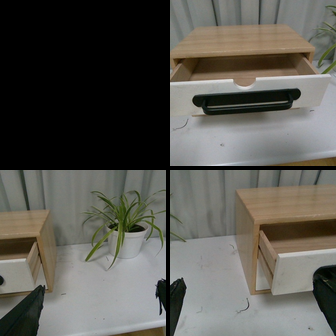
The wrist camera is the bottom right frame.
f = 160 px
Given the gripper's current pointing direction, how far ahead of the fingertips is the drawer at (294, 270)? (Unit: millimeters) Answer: 102
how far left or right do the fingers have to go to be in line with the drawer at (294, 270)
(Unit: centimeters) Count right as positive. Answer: 8
